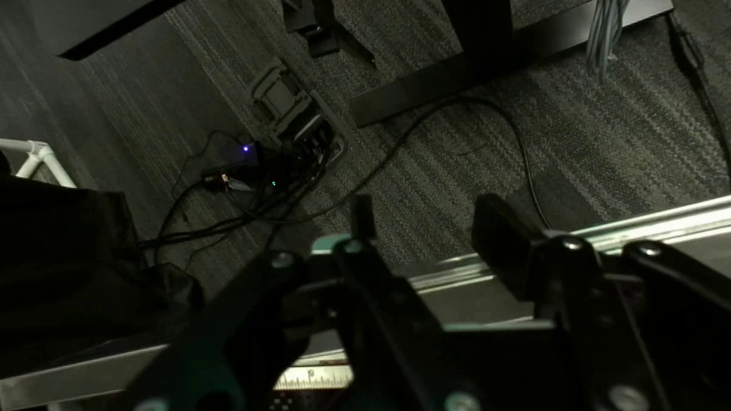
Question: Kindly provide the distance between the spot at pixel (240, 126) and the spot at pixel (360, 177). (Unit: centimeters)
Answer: 41.6 cm.

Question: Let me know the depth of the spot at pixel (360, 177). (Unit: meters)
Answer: 1.185 m.

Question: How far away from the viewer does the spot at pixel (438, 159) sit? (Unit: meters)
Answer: 1.111 m.

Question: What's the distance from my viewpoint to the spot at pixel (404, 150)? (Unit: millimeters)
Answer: 1147 mm.

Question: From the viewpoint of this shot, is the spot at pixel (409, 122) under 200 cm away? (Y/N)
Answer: Y.

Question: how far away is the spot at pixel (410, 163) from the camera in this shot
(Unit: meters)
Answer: 1.138 m.

